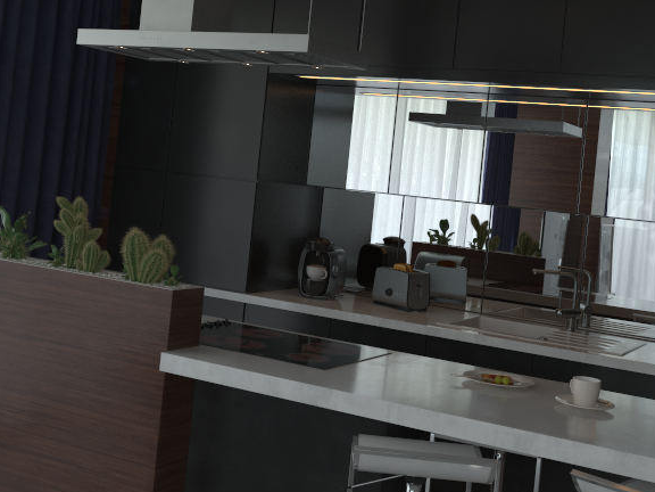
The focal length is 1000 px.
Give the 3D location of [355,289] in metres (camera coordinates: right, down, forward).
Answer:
(0.15, 0.24, 5.51)

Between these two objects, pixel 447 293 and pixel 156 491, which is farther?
pixel 447 293

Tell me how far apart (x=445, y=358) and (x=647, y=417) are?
1.53 metres

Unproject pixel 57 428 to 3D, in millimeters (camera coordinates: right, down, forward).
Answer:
(-948, 637, 3621)

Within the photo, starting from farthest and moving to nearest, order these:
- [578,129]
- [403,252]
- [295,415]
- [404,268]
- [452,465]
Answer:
[403,252]
[404,268]
[578,129]
[295,415]
[452,465]

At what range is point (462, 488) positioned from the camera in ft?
14.8

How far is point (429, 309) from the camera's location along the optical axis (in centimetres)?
514

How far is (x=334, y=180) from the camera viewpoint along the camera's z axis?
5.34 m

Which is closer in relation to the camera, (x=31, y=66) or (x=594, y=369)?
(x=594, y=369)

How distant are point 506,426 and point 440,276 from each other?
251 cm

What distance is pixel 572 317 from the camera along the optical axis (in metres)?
4.76

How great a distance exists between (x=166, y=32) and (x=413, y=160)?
1820 millimetres

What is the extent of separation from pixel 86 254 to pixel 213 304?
5.25 feet

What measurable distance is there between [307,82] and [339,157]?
1.43 feet

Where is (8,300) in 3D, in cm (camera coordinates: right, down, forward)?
(-117, 19, 374)

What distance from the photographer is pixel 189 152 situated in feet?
17.1

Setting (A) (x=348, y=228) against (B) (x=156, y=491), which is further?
(A) (x=348, y=228)

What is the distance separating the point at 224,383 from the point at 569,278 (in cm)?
229

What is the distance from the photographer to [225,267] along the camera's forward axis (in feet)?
16.8

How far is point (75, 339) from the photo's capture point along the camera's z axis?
3576 millimetres

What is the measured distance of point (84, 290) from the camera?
3.56 meters

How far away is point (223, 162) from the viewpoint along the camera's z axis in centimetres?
511

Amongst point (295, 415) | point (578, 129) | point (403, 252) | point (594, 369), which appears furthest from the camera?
point (403, 252)
